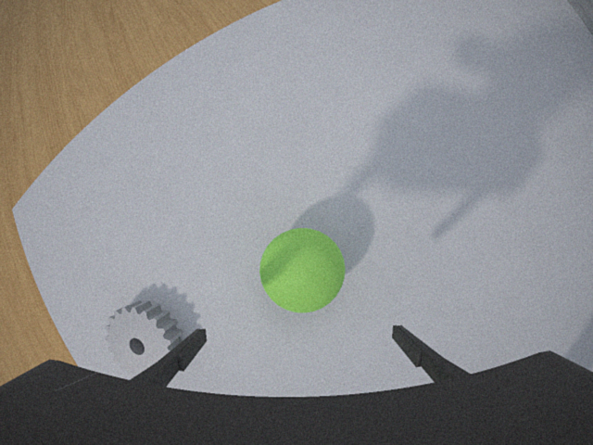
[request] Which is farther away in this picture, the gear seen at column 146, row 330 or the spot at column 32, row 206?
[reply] the spot at column 32, row 206
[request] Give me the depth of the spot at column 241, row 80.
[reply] around 190 millimetres
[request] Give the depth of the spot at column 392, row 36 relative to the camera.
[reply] around 190 millimetres
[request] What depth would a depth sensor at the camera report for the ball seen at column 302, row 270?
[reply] around 138 millimetres
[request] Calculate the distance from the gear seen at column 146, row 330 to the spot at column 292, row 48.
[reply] around 228 millimetres
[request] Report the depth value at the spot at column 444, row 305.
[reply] around 185 millimetres
